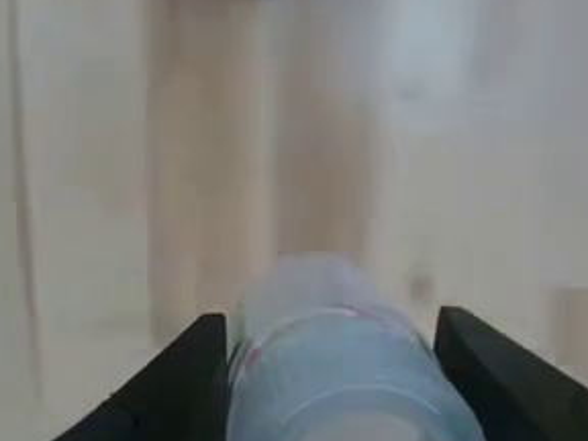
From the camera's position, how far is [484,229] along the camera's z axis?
254 millimetres

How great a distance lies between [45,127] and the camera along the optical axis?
22.9cm

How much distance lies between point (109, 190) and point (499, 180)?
0.470 feet

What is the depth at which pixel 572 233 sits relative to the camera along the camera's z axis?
25.8 centimetres

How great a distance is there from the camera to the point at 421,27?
235mm

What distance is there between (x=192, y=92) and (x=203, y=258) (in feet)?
0.198

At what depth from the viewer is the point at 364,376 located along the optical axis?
7.4 centimetres

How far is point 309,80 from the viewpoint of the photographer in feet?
0.772

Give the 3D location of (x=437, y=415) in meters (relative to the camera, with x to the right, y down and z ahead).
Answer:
(0.016, 0.022, 0.074)

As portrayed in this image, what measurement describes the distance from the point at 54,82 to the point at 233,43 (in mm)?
64

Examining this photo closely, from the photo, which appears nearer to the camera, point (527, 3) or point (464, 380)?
point (464, 380)

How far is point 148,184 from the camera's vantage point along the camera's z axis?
23.7cm

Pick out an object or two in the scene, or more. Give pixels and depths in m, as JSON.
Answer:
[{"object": "small translucent bottle", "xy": [337, 415], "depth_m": 0.073}]

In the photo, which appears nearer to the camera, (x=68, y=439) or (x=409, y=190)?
(x=68, y=439)

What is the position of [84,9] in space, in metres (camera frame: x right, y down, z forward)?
(-0.072, -0.072, 0.222)

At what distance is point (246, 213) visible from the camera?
0.798ft

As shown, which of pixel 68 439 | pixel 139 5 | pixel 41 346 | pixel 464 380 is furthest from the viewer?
pixel 41 346

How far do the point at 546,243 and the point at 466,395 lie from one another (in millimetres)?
191
